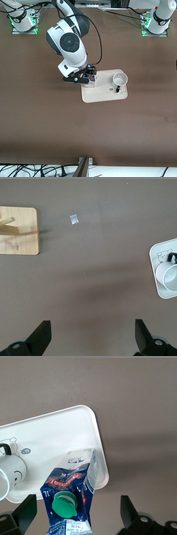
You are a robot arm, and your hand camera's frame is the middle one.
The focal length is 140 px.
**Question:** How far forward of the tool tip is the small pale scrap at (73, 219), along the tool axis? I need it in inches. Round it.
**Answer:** 14 in.

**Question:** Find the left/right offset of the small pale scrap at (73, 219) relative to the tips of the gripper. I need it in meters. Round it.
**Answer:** 0.09 m left.

